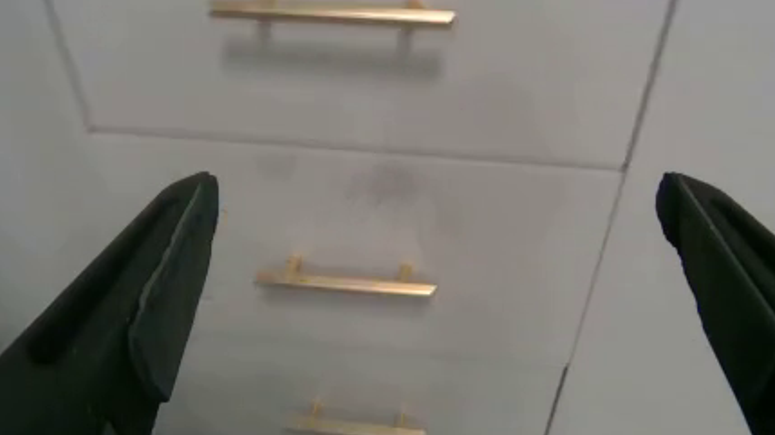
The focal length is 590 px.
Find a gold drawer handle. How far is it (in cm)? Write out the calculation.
Location: (262, 8)
Endpoints: (210, 4), (453, 14)
Apparent size = sqrt((453 - 210)**2 + (14 - 4)**2) = 243 px
Physical size ~ 14.5 cm
Distance from the camera = focal length * physical size / apparent size = 590 * 14.5 / 243 = 35.2 cm
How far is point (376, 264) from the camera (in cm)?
49.2
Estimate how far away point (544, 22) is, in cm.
34.5
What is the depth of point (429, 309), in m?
0.52
